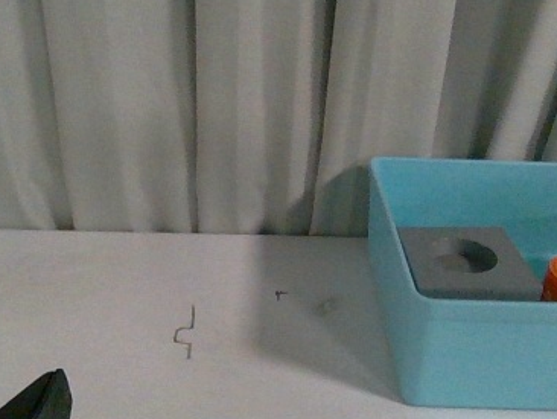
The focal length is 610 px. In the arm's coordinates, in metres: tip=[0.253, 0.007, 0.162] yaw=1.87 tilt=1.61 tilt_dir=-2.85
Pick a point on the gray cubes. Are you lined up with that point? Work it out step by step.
Gray cubes: at (464, 262)
Spot straight below the gripper: below the image
Offset right in the image: about 0.174 m
Offset up in the image: about 0.346 m
Image right, in the arm's axes = (cos(yaw), sin(yaw)) = (cos(1.87), sin(1.87)) = (-0.295, 0.956)
Image up, in the arm's axes = (-sin(yaw), cos(yaw)) = (-0.956, -0.295)
Move = offset right * image right + offset up * image up = 0.174 * (-0.295, 0.956) + 0.346 * (-0.956, -0.295) = (-0.382, 0.064) m
New position = tip + move = (0.253, 0.007) + (-0.382, 0.064) = (-0.129, 0.071) m
Distance to move = sqrt((-0.382)^2 + 0.064^2) = 0.387 m
Lined up (within 0.02 m)? 0.387 >= 0.02, so no
